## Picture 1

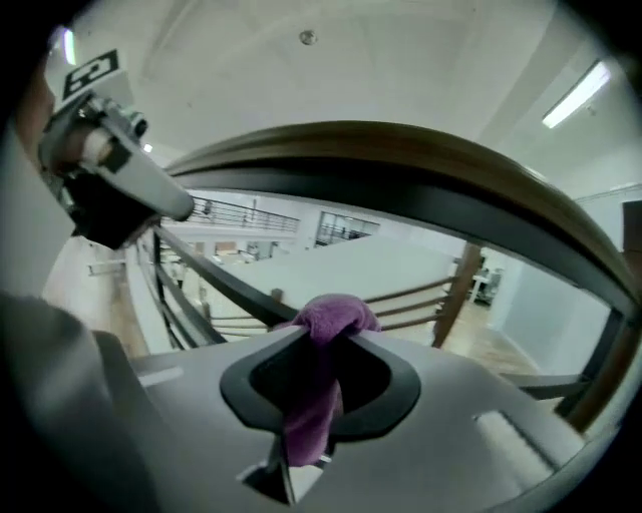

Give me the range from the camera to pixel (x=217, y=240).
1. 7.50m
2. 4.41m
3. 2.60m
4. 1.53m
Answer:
2
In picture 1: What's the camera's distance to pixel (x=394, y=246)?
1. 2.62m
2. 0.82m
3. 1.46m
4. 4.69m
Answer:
3
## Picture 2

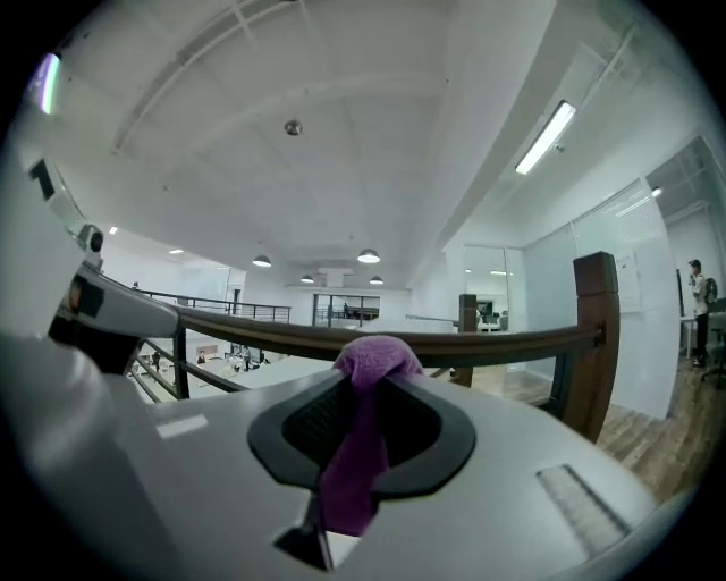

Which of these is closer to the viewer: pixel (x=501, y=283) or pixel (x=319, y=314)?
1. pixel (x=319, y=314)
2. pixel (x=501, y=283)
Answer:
2
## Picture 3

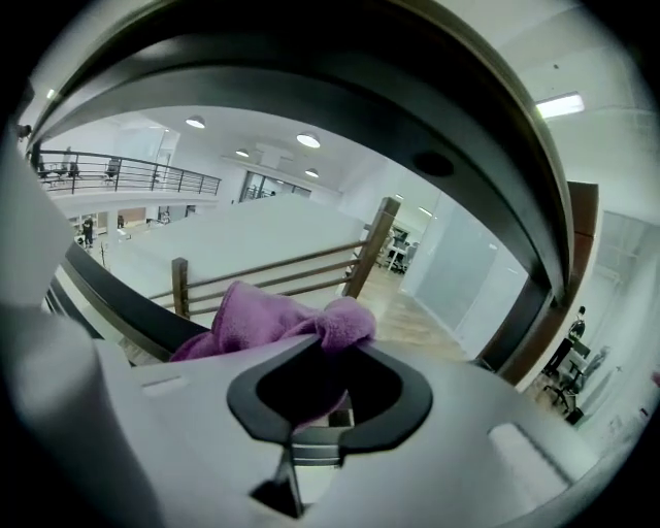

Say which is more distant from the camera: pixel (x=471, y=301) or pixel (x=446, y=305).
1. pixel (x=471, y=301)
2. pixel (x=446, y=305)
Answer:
2
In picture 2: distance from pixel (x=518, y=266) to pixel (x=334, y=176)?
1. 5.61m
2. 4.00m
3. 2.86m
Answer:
2
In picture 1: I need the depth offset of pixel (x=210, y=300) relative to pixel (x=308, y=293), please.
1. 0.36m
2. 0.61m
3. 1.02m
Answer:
3
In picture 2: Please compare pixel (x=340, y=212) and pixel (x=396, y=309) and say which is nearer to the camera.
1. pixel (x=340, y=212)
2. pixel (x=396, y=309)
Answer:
1
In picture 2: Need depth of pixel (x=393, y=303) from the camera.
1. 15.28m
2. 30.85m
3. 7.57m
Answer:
3
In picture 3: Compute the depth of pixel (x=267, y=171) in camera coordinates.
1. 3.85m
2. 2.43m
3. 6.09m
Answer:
3
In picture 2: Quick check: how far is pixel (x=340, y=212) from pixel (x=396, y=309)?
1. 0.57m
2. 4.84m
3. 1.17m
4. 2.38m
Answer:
2
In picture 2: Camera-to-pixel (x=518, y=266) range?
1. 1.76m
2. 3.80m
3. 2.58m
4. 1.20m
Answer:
3
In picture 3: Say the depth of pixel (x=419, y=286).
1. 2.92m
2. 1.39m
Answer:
1
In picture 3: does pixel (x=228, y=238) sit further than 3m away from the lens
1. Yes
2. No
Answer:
2
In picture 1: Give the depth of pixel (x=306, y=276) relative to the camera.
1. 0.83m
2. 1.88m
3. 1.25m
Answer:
2
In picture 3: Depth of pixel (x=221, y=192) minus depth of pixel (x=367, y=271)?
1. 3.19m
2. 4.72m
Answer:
2
